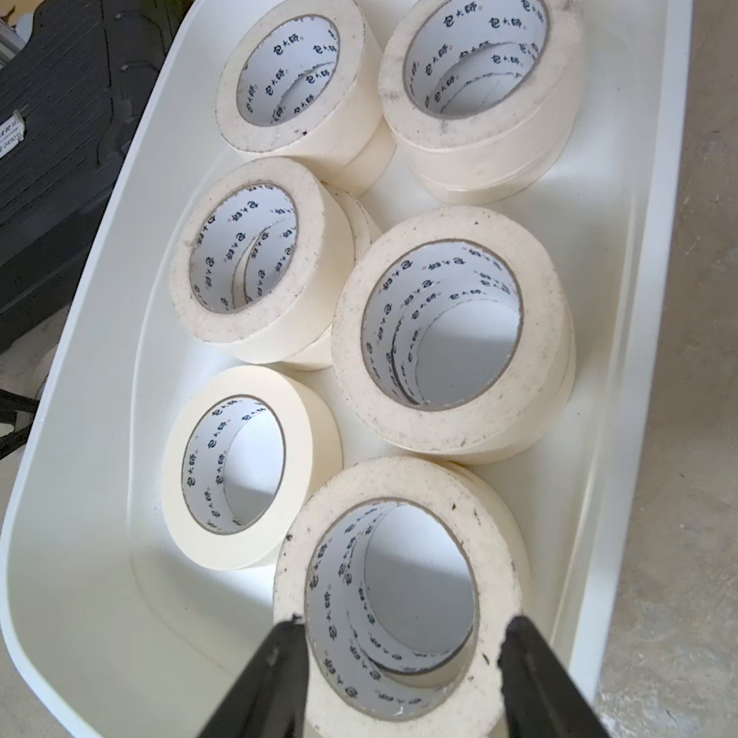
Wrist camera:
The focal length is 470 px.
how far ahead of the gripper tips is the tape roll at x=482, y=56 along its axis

12.3 inches

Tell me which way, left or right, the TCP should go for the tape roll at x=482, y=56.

right

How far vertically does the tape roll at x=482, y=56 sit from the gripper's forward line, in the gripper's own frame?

up 4.9 inches

